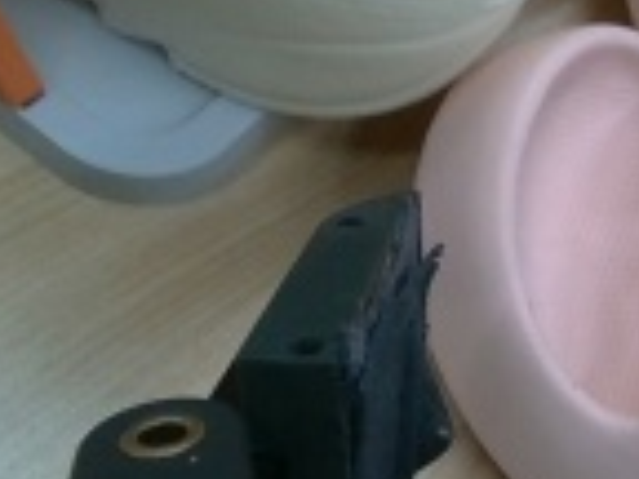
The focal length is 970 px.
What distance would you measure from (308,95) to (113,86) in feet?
0.125

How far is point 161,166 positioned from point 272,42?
3.3 centimetres

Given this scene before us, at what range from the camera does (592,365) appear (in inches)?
7.14

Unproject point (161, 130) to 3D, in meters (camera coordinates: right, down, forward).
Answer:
(-0.029, -0.021, 0.200)

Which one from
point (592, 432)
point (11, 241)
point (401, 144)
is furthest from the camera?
point (401, 144)

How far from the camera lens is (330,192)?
0.213 meters

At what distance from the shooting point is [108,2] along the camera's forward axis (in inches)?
7.85

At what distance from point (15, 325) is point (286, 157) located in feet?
0.205

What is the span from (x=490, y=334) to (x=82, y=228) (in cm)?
8.2

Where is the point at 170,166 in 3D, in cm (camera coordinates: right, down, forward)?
(-2.7, -1.4, 19.6)

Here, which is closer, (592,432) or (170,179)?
(592,432)

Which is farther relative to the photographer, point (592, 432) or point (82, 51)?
point (82, 51)

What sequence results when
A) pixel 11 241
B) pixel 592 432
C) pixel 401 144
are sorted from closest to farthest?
pixel 592 432 < pixel 11 241 < pixel 401 144

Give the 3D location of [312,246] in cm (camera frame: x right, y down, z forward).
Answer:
(0.0, 0.1, 9.8)

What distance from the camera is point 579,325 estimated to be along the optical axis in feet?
0.610

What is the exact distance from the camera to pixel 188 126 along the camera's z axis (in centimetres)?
20.1

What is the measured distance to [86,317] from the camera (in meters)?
0.192

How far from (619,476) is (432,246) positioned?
5.4cm

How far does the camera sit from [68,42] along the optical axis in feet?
0.674

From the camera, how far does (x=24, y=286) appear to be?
193 millimetres

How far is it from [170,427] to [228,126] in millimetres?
129

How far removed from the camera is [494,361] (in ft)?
0.556
